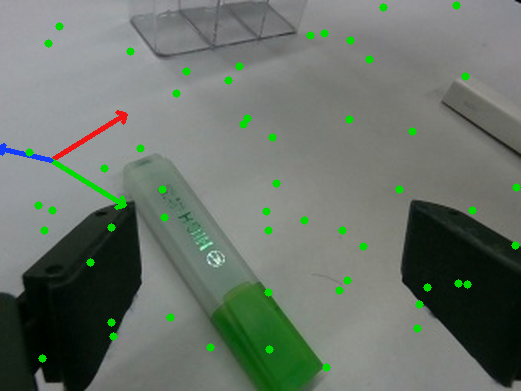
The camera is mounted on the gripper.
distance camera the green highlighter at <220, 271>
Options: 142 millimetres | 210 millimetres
142 millimetres
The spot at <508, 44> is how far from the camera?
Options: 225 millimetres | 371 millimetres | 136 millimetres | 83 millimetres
371 millimetres
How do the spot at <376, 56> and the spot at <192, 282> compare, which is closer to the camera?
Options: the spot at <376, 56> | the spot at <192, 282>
the spot at <192, 282>
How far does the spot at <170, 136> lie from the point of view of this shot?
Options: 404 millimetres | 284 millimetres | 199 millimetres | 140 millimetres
199 millimetres
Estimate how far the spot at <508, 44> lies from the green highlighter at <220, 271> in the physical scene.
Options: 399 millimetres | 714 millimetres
399 millimetres
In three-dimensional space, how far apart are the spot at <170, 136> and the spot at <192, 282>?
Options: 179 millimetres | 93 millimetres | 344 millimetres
93 millimetres
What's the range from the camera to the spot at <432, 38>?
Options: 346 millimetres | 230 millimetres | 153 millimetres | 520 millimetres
346 millimetres
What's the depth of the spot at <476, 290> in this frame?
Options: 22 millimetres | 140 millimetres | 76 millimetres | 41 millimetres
76 millimetres
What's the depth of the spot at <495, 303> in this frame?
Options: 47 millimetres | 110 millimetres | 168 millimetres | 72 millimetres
72 millimetres
